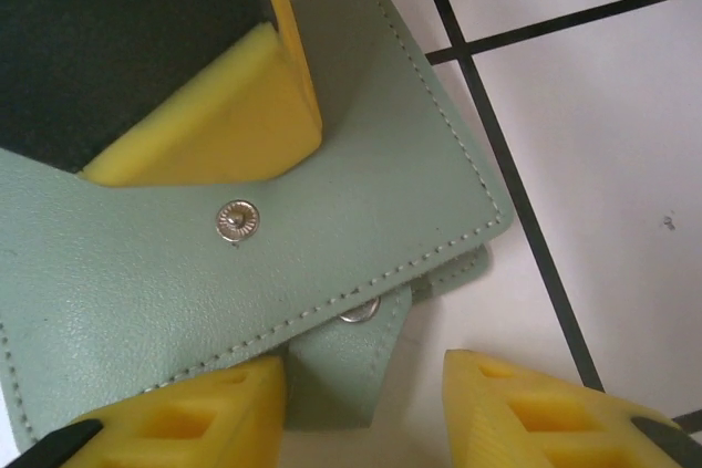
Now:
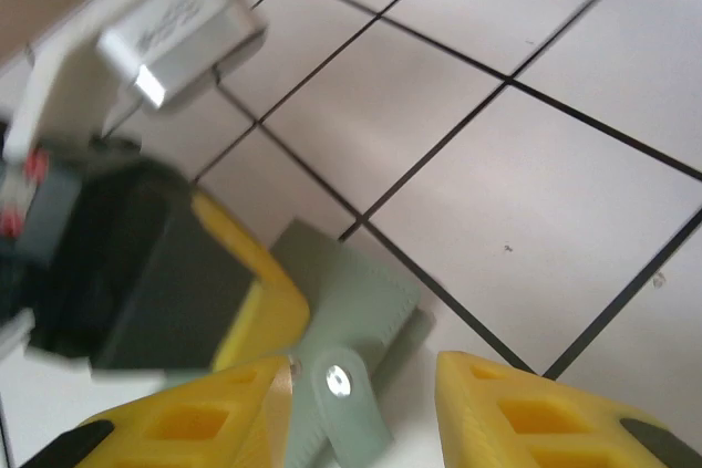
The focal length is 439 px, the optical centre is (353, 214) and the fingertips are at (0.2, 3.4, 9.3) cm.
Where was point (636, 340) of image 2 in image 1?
out of view
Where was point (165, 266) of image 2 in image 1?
out of view
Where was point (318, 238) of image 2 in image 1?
[385, 27]
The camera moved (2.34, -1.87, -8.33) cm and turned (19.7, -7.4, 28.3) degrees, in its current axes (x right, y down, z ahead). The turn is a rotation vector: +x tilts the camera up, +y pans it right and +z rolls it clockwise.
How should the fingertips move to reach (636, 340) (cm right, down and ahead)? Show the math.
Same point in image 1: out of view, so can't triangulate
Depth by eye ≈ 14.7 cm
Right of the camera = (x - centre x) · depth / focal length = (636 - 353) · 14.7 / 439 = 9.5 cm
Down from the camera = (y - centre y) · depth / focal length = (340 - 214) · 14.7 / 439 = 4.2 cm
From the fingertips = (right, down, depth) - fingertips = (9.5, 4.2, 14.7) - (0.2, 3.4, 9.3) = (9.3, 0.8, 5.4) cm
Is that point where the fingertips would close? no
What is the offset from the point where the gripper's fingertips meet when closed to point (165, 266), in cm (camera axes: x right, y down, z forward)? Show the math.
Same point in image 1: out of view, so can't triangulate
Depth by eye ≈ 12.8 cm
Right of the camera = (x - centre x) · depth / focal length = (165 - 353) · 12.8 / 439 = -5.5 cm
Down from the camera = (y - centre y) · depth / focal length = (266 - 214) · 12.8 / 439 = 1.5 cm
From the fingertips = (right, down, depth) - fingertips = (-5.5, 1.5, 12.8) - (0.2, 3.4, 9.3) = (-5.7, -1.9, 3.5) cm
Is that point where the fingertips would close? no
